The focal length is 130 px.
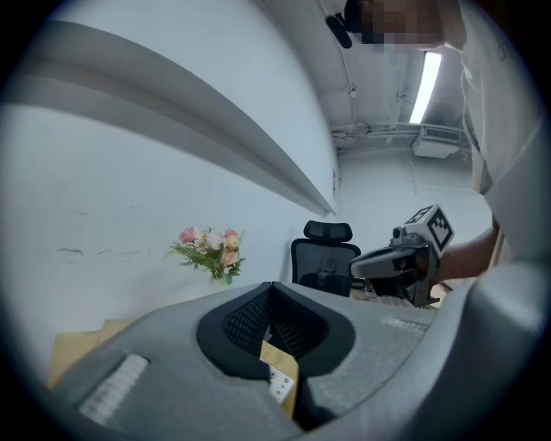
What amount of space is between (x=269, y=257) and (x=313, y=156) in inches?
36.20

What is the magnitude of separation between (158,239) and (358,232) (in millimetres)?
3111

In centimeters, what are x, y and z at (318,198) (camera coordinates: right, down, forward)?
(53.6, -25.4, 150.4)

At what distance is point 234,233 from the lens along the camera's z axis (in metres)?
0.335

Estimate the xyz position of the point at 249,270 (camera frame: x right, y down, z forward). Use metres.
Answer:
(-0.138, 0.277, 0.678)

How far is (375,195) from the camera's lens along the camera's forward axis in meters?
2.393

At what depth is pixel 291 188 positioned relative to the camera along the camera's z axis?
1.054 meters

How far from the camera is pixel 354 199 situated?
8.612ft

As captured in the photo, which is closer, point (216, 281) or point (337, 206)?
point (216, 281)

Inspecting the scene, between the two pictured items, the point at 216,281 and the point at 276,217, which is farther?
the point at 276,217

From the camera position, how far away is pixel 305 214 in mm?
1364

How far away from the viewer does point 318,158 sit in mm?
1204

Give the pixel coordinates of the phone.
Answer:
(277, 387)

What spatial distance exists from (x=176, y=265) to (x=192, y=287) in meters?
0.110

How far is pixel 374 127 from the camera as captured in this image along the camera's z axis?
1.754 metres

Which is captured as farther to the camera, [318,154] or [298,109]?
[318,154]

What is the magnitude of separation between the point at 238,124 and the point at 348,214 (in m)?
2.879

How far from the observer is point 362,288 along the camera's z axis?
2064 millimetres
